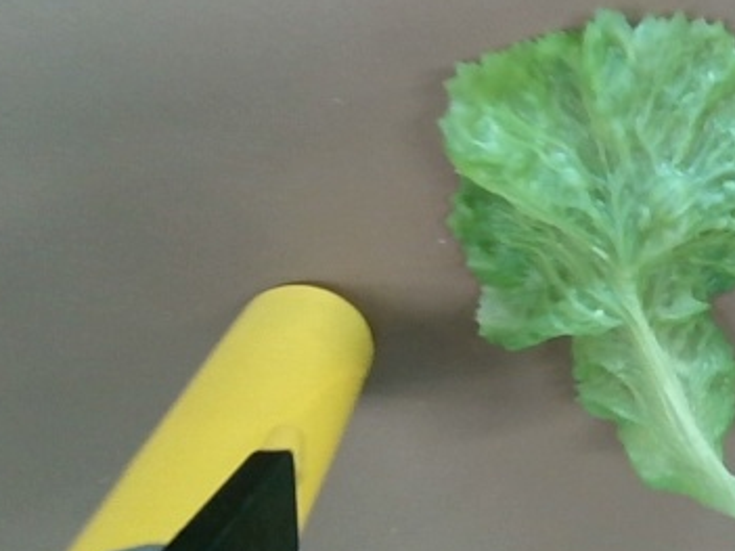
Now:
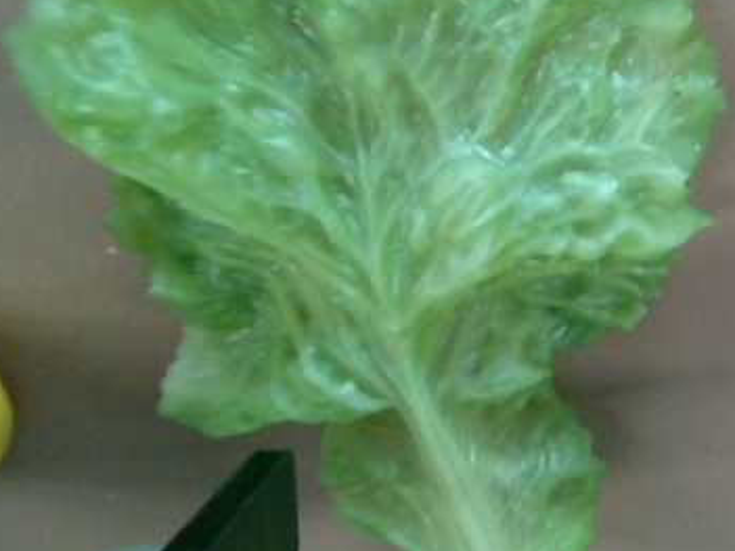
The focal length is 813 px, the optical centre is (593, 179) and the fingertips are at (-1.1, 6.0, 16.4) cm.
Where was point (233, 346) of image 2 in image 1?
[513, 297]
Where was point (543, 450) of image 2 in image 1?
[705, 356]
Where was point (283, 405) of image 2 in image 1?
[559, 325]
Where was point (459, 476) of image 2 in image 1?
[664, 365]
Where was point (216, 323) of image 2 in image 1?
[502, 283]
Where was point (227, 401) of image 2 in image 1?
[520, 327]
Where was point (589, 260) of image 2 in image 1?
out of view
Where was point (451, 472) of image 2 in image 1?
[660, 362]
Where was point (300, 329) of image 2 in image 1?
[562, 282]
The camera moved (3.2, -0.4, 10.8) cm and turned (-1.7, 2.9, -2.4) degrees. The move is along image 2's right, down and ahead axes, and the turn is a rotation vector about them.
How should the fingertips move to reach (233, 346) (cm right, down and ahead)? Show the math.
In image 1: (513, 297)
Lens distortion: small
Corrected for the turn = (513, 297) rotated by (1.7, -2.9, 2.4) degrees = (467, 269)
Shift in x = 467 − 233 = 234 px
Pixels from centre = 467 − 593 = -126 px
Depth = (focal length × move right − pixels from centre × move ahead) / shift = (813 × 3.2 − (-126) × 10.8) / 234 = (2601.6 − (-1360.8)) / 234 = 3962.4 / 234 = 16.9 cm
Right of the camera = (x − centre x) × depth / focal length = (233 − 593) × 16.9 / 813 = -7.5 cm
Down from the camera = (y − centre y) × depth / focal length = (346 − 179) × 16.9 / 813 = 3.5 cm
Offset = (right, down, depth) − fingertips = (-7.5, 3.5, 16.9) − (-1.1, 6.0, 16.4) = (-6.4, -2.5, 0.5) cm
Would the fingertips close on that exact spot? no
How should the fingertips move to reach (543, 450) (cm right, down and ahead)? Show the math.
In image 1: (705, 356)
Lens distortion: small
Corrected for the turn = (705, 356) rotated by (1.7, -2.9, 2.4) degrees = (656, 334)
Shift in y = 334 − 450 = -116 px
Pixels from centre = 334 − 179 = 155 px
Depth = (focal length × move down − pixels from centre × move ahead) / shift = (813 × (-0.4) − 155 × 10.8) / (-116) = (-325.2 − 1674) / (-116) = -1999.2 / (-116) = 17.2 cm
Right of the camera = (x − centre x) × depth / focal length = (543 − 593) × 17.2 / 813 = -1.1 cm
Down from the camera = (y − centre y) × depth / focal length = (450 − 179) × 17.2 / 813 = 5.7 cm
Offset = (right, down, depth) − fingertips = (-1.1, 5.7, 17.2) − (-1.1, 6.0, 16.4) = (0.0, -0.3, 0.8) cm
Would the fingertips close on that exact spot? maybe
